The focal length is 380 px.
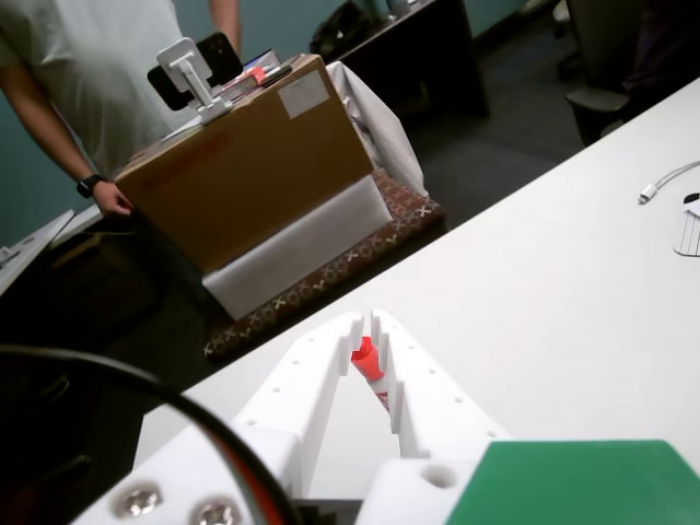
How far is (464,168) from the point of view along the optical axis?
2028 millimetres

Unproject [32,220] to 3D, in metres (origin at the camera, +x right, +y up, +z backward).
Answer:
(-2.096, 0.310, -2.508)

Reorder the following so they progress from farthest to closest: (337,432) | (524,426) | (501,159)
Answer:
(501,159), (337,432), (524,426)

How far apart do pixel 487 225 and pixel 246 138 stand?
1.391 ft

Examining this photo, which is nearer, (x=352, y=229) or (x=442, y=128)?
(x=352, y=229)

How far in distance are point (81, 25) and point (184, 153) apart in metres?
0.506

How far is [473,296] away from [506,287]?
0.100ft

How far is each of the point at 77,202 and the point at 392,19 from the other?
233.5cm

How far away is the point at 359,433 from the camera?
307 mm

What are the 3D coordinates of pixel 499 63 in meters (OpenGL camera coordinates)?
(1.129, 1.521, -2.850)

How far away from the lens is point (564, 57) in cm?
240.0

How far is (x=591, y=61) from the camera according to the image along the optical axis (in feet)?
2.704

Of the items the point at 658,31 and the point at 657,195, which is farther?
the point at 658,31

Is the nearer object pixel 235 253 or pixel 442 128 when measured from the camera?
pixel 235 253

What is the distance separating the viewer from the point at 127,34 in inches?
33.52

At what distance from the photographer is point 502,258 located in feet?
1.207

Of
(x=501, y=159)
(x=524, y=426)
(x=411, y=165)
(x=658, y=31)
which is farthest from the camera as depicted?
(x=501, y=159)

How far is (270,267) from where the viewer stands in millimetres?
734

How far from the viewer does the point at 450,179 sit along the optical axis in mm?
2022

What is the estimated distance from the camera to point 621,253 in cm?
30.7

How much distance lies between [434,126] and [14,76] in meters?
2.296

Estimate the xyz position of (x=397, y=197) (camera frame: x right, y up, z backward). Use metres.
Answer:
(0.111, 0.158, -0.857)

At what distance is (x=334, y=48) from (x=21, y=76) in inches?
59.63
